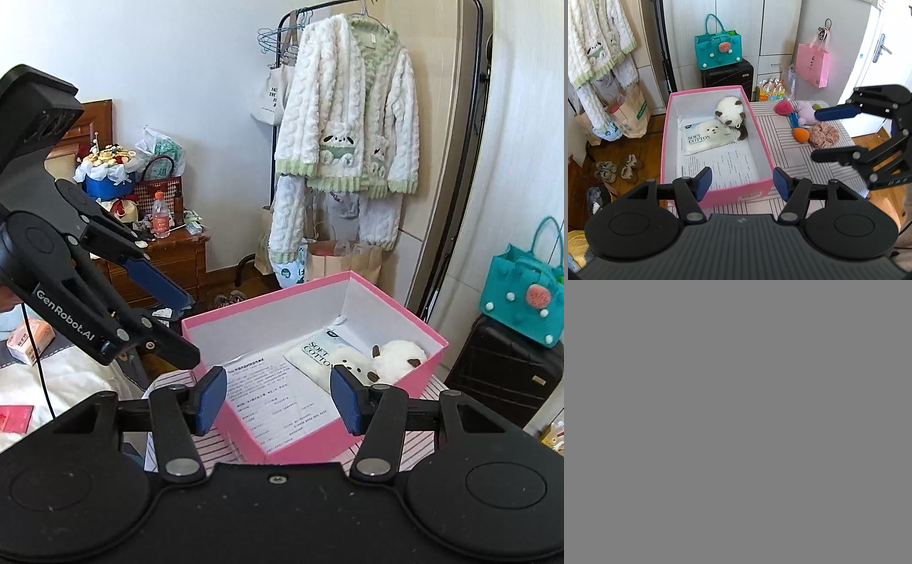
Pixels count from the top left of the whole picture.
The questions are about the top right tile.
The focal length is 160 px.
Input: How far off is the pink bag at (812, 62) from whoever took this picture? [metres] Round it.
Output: 0.99 m
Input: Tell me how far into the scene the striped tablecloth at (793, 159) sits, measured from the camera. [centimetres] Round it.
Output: 42 cm
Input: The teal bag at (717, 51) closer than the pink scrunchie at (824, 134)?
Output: no
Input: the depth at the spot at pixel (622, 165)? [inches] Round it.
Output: 39 in
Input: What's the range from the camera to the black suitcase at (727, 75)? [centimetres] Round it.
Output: 100 cm
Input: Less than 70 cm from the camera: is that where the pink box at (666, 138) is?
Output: yes
